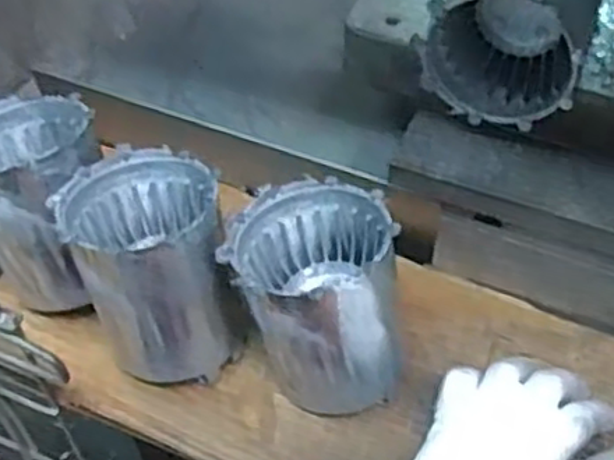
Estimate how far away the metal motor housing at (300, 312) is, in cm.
51.9
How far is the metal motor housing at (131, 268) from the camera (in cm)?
53.3
